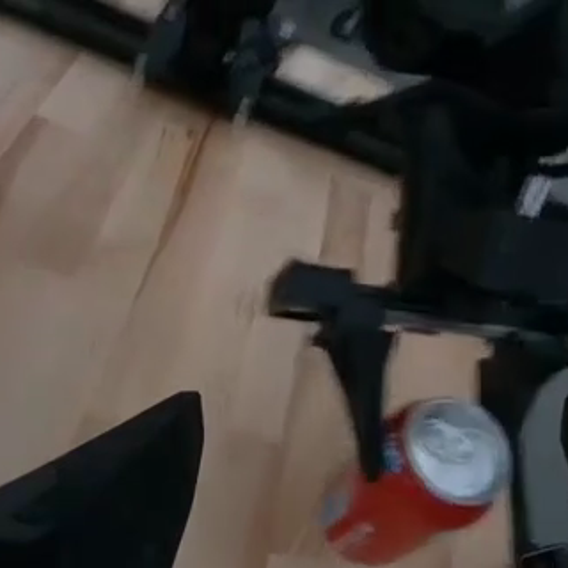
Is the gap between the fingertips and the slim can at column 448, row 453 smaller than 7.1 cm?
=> No
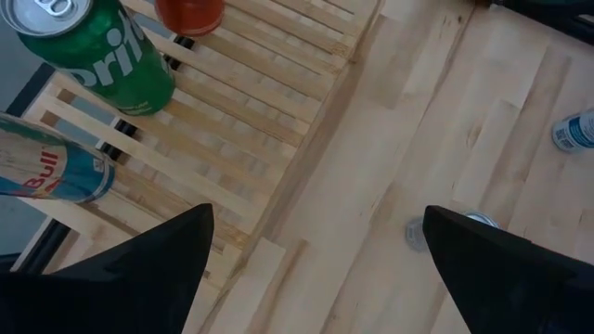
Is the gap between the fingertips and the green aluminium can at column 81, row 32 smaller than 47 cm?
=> Yes
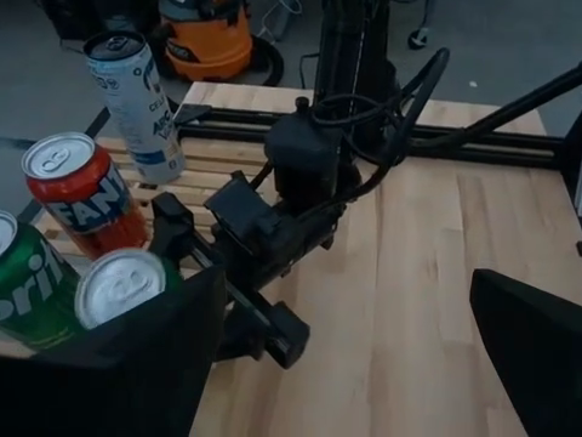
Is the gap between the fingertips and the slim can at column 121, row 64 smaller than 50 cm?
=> Yes
